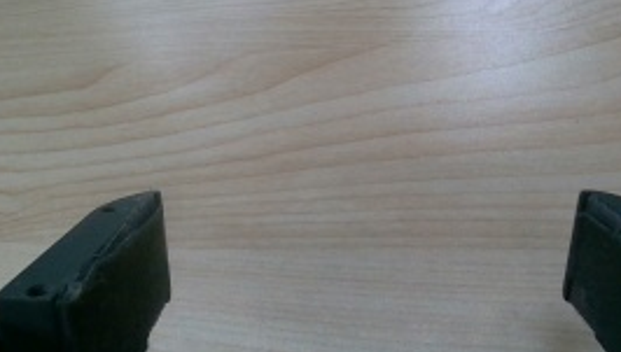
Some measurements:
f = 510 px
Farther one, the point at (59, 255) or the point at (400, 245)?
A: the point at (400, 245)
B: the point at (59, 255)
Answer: A
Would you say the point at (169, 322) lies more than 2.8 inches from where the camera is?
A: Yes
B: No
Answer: A
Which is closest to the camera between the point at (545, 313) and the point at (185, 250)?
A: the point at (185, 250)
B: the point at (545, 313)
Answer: B
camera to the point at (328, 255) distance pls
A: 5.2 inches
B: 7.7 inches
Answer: A
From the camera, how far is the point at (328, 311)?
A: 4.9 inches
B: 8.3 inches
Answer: A
